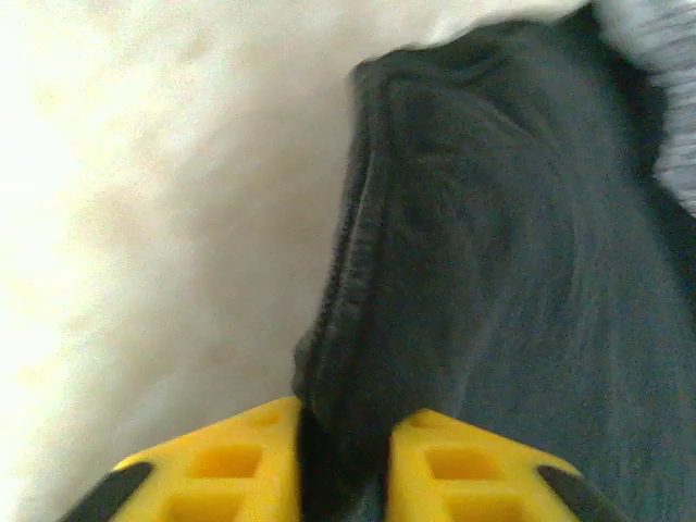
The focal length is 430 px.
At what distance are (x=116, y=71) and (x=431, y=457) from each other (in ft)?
0.620

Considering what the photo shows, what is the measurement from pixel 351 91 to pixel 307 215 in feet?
0.253

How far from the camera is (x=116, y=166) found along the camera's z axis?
181mm

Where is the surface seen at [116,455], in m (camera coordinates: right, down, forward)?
(-0.103, 0.087, 0.194)

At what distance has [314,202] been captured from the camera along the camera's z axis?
241 millimetres

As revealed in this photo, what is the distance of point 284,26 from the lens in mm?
217

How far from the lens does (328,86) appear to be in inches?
9.33

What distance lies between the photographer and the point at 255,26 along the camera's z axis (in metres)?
0.209

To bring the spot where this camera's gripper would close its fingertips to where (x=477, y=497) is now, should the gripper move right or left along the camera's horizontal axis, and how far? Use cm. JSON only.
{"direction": "right", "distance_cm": 1.8}

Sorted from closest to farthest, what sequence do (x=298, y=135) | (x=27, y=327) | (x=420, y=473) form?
(x=420, y=473) → (x=27, y=327) → (x=298, y=135)

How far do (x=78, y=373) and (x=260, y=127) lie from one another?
14.1 cm

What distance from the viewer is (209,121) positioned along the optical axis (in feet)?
0.660

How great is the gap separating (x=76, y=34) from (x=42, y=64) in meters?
0.018

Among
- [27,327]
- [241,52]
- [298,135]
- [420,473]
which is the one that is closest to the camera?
[420,473]

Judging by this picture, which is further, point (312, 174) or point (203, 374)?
point (312, 174)

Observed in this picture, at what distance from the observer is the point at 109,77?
0.175 meters

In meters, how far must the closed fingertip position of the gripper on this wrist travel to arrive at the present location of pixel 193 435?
0.034

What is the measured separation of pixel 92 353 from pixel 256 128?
0.129m

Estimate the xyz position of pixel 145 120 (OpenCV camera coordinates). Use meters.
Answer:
(-0.085, -0.063, 0.185)

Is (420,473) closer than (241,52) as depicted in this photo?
Yes

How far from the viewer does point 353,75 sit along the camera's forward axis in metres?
0.246

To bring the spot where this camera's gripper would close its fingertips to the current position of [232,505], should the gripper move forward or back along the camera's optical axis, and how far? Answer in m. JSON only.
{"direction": "back", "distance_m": 0.033}

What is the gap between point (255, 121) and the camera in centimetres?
21.4

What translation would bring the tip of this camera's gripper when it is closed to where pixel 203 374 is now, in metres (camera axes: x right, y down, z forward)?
(-0.070, 0.021, 0.120)

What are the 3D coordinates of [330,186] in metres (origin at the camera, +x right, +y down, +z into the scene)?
(-0.006, -0.045, 0.246)

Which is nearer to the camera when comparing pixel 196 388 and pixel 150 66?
pixel 150 66
